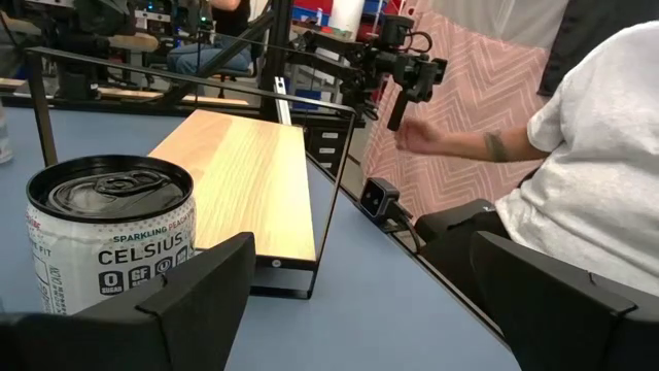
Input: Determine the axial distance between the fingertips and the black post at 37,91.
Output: 0.121 m
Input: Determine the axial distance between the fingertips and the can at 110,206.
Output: 0.026 m
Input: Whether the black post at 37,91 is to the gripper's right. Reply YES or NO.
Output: NO
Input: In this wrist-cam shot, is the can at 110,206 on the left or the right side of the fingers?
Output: left
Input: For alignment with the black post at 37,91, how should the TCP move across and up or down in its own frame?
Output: left: 0.198 m; up: 0.042 m
